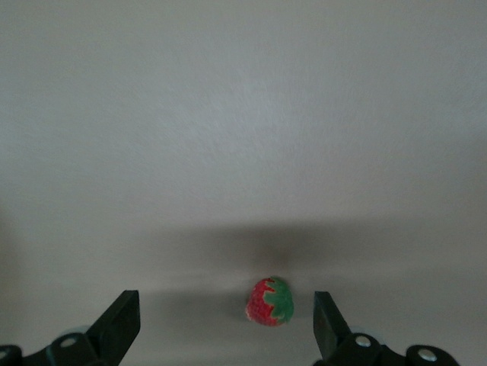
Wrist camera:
Question: What vertical offset, in the gripper frame, lies between the strawberry and the gripper's approach axis, in cm? No need to be exact.
Answer: In the end effector frame, the vertical misalignment between the approach axis and the strawberry is 2 cm down.

Question: How much reach is still needed along the approach axis to get level with the strawberry, in cm? No need to be exact.
Answer: The along-axis distance from the fingertips to the strawberry works out to 2 cm.

